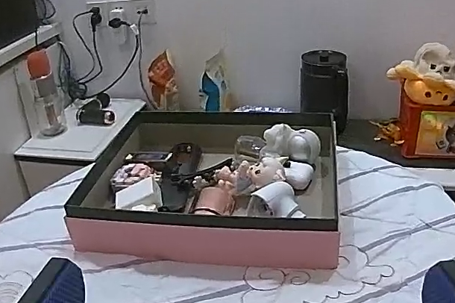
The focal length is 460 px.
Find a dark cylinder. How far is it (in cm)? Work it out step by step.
Pixel: (322, 69)
Opposite edges: (300, 91), (347, 91)
Size in pixels = 347 - 300 = 47 px
True size ≈ 13.6 cm
Distance from the camera = focal length × true size / size in pixels = 460 × 13.6 / 47 = 133.1 cm
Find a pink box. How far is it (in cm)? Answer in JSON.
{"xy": [235, 241], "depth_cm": 42.9}
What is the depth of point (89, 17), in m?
1.427
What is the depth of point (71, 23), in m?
1.449
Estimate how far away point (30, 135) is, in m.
1.337
